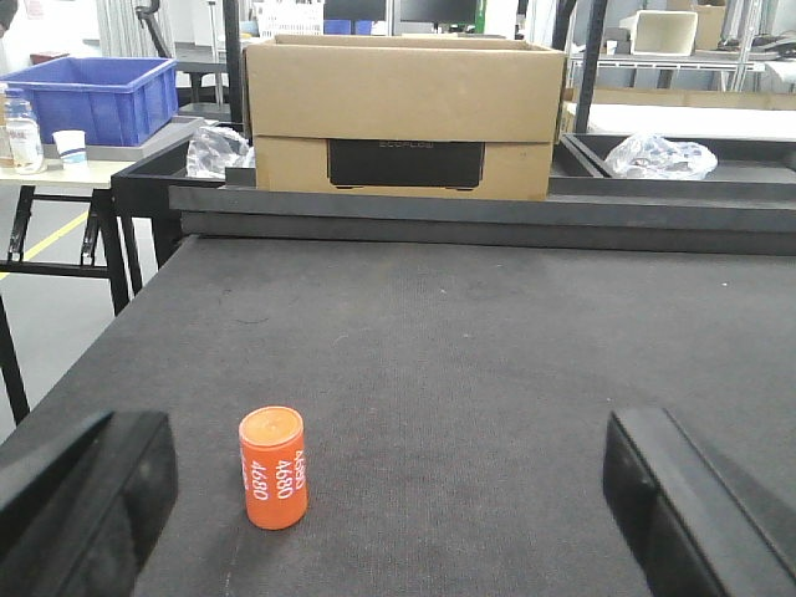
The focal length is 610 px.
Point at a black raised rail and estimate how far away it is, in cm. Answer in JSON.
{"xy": [499, 213], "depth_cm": 95.6}
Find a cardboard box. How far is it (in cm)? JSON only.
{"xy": [402, 118], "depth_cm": 92.1}
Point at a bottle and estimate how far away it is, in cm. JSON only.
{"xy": [19, 131], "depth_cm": 136.5}
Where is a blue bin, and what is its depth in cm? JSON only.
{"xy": [92, 97], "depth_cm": 149.6}
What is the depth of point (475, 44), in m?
1.103
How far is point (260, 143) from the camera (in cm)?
94.0
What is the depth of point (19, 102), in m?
1.359
